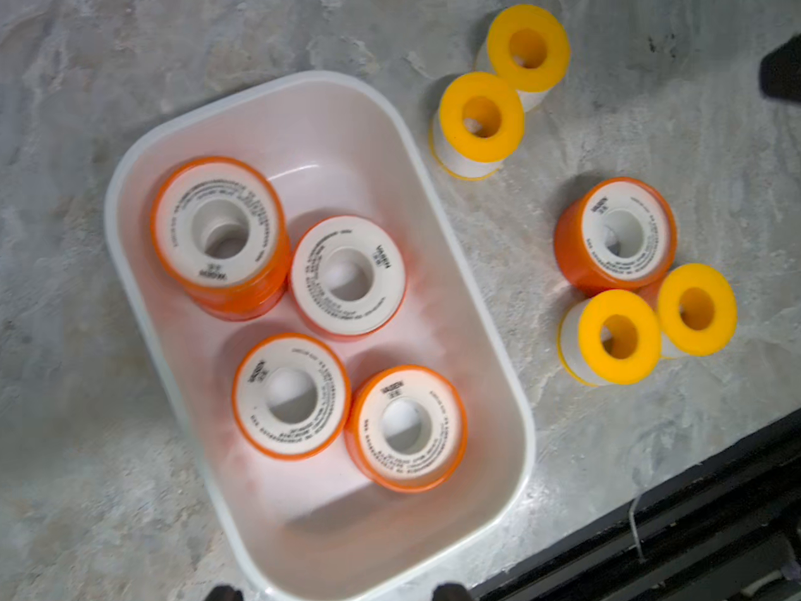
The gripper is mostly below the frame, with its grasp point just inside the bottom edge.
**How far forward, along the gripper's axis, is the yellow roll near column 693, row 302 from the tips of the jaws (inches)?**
8.2 in

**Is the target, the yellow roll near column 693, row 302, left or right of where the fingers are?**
right

